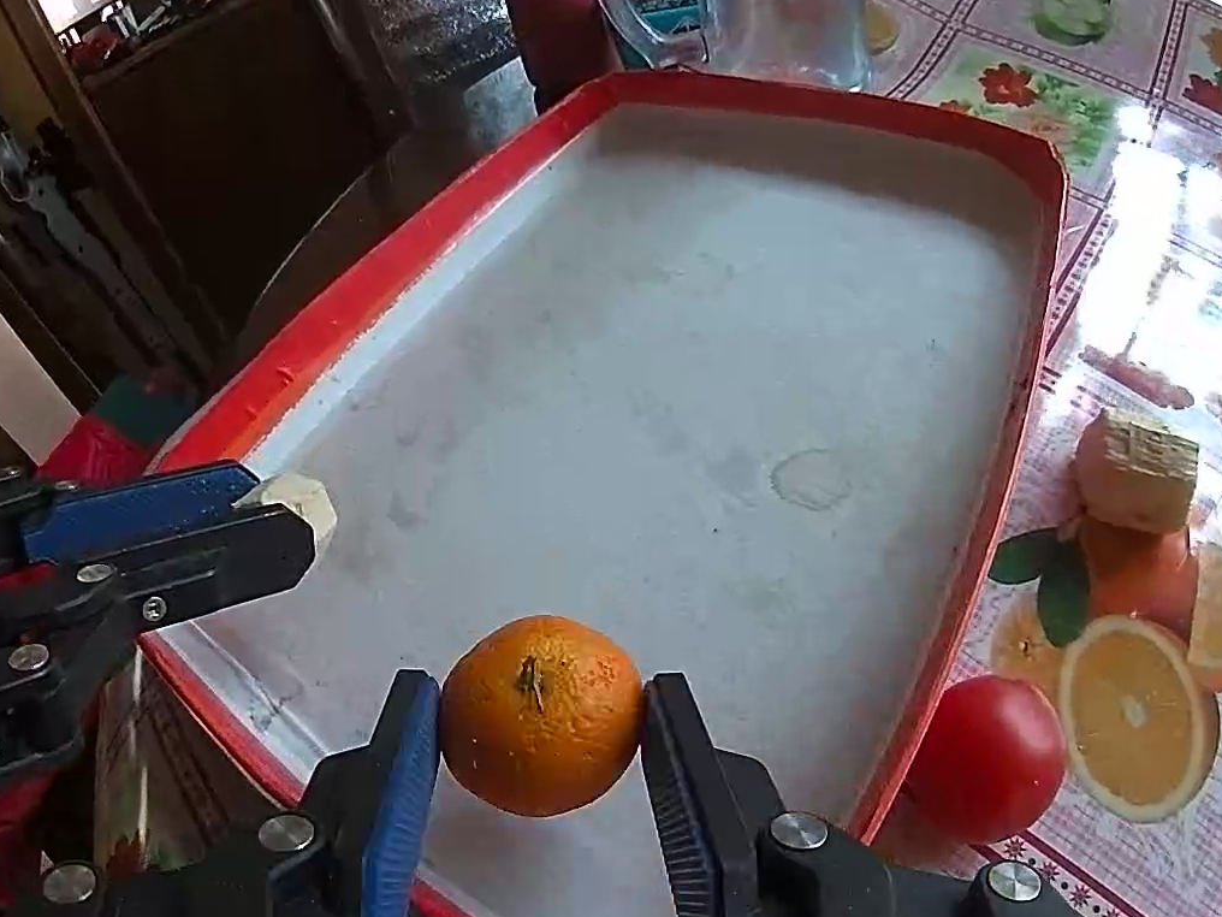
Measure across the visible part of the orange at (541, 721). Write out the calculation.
Physical size ≈ 3.4 cm
Opposite edges: (534, 818), (549, 615)
Size in the image = √((549 - 534)² + (818 - 615)²) = 204 px
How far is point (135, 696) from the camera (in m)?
0.196
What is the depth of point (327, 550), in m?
0.205
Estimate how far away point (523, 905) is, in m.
0.134
